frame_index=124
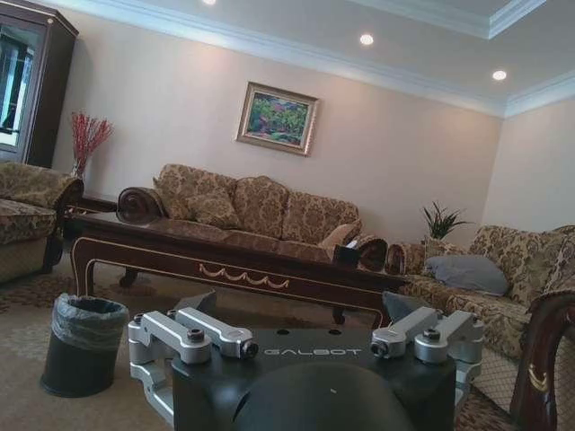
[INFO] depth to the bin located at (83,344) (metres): 1.1
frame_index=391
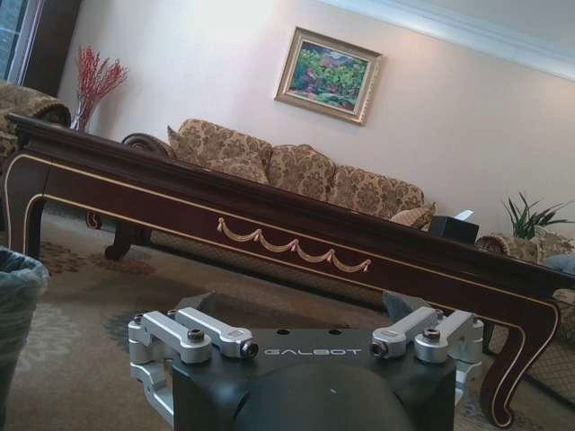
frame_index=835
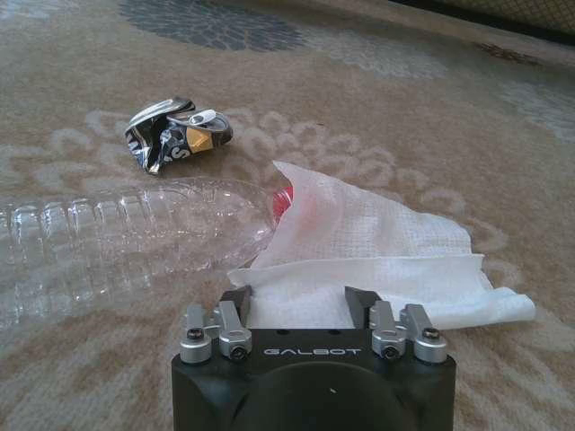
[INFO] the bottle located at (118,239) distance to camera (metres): 0.2
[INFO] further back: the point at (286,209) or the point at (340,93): point at (340,93)
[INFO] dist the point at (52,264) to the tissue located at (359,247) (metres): 0.2
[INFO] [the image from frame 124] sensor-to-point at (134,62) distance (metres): 3.6
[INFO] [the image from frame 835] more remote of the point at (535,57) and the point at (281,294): point at (535,57)
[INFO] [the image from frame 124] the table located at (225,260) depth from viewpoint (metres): 1.7
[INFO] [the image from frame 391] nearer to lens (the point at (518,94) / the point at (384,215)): point at (384,215)
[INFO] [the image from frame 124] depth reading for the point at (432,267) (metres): 2.4
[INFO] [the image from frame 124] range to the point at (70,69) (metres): 3.6
